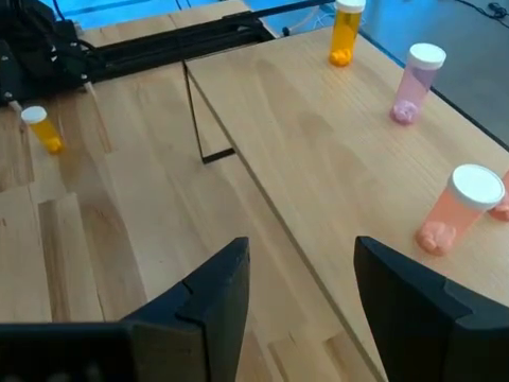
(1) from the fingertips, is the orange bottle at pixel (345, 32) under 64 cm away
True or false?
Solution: true
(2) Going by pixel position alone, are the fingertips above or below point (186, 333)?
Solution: above
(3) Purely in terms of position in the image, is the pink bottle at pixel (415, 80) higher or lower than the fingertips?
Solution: higher
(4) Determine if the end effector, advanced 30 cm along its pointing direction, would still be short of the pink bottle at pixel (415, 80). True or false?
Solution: false
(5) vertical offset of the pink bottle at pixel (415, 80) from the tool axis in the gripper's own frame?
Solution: up by 4.3 cm
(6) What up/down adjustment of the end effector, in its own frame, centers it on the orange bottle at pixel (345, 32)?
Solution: up by 8.2 cm
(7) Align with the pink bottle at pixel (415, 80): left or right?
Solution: right
